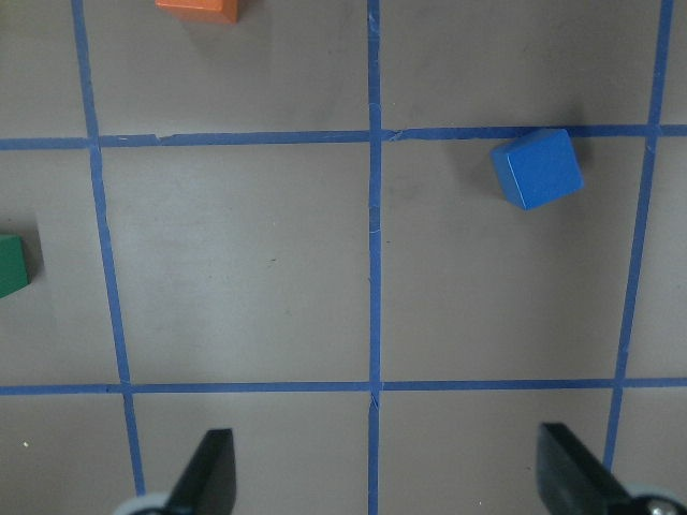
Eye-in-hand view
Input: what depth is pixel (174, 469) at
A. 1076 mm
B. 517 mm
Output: B
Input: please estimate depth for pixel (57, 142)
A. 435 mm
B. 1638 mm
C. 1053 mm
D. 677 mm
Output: A
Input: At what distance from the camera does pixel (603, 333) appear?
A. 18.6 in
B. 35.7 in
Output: A
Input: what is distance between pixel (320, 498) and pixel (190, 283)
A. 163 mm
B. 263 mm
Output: B
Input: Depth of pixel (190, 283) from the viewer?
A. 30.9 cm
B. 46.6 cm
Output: B
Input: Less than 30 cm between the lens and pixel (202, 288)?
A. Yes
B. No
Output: B
